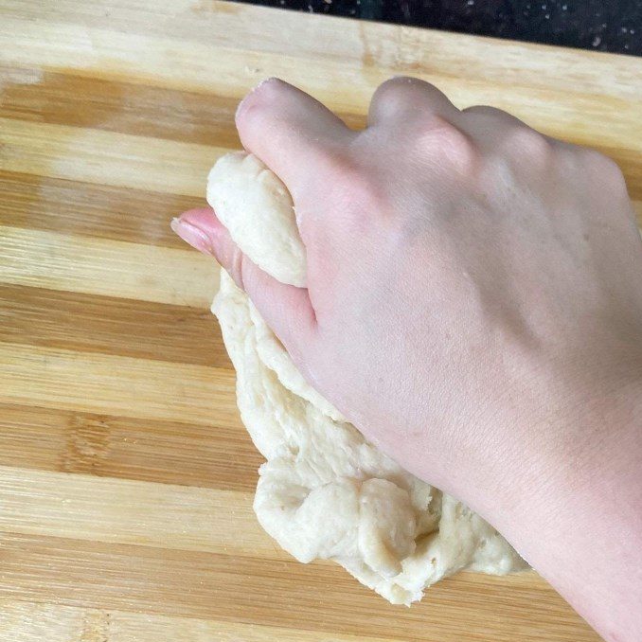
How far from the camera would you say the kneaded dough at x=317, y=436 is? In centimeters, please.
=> 31 centimetres
